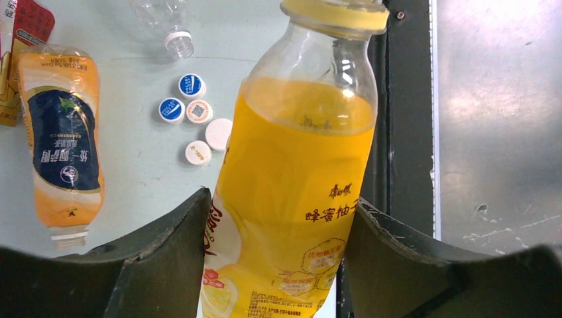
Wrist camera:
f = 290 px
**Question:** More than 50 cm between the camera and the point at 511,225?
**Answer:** No.

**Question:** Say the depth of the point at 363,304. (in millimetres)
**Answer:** 99

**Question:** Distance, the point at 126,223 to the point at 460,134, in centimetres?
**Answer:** 43.5

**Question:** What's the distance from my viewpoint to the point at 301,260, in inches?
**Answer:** 4.4

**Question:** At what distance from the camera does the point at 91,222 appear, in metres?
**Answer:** 0.331

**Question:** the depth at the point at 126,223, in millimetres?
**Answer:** 335

